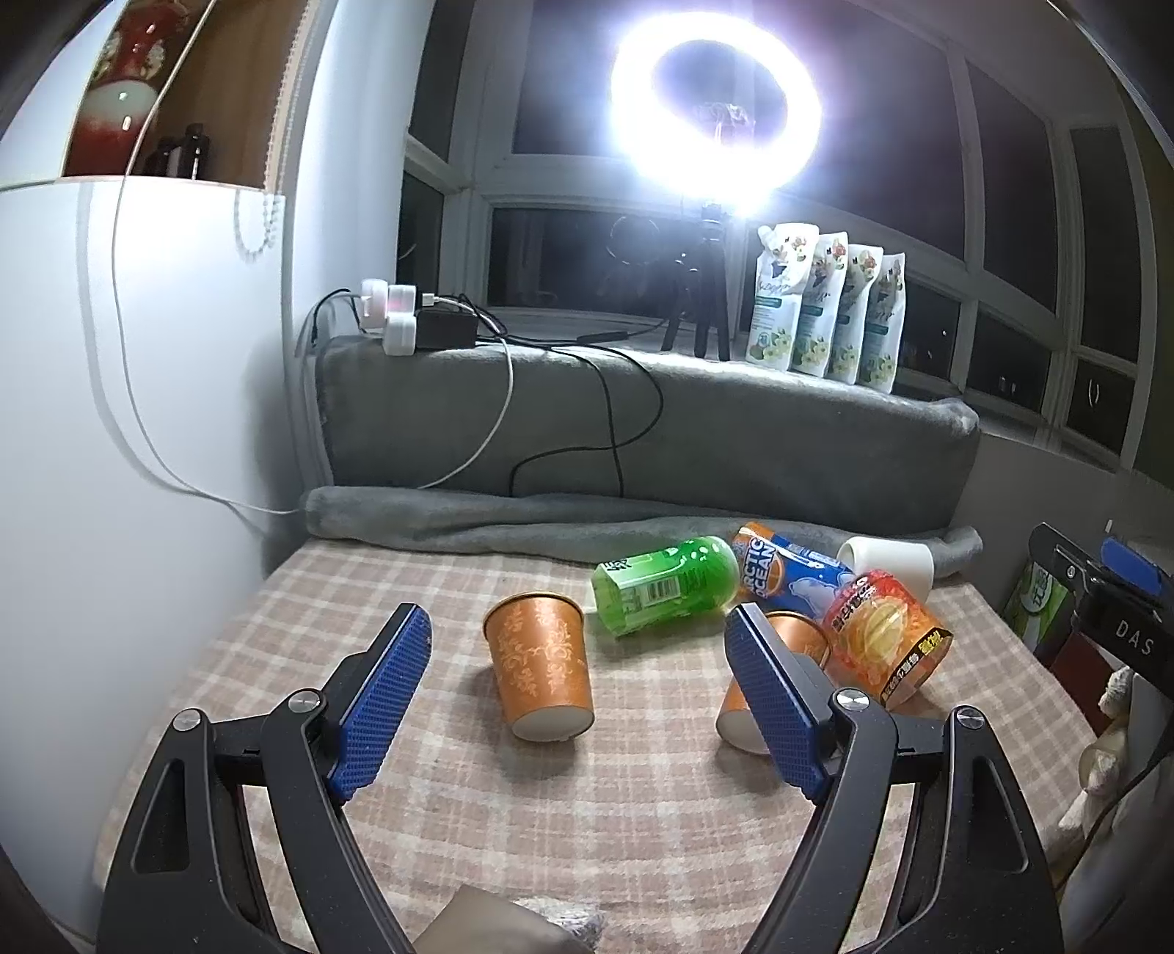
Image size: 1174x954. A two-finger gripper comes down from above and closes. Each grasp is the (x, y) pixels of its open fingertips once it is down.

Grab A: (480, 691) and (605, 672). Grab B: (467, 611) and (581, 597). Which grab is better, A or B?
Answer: A

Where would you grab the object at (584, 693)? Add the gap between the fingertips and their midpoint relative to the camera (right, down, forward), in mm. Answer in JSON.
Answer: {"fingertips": [[477, 675], [600, 664]], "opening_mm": 81, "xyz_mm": [-25, 117, 275]}

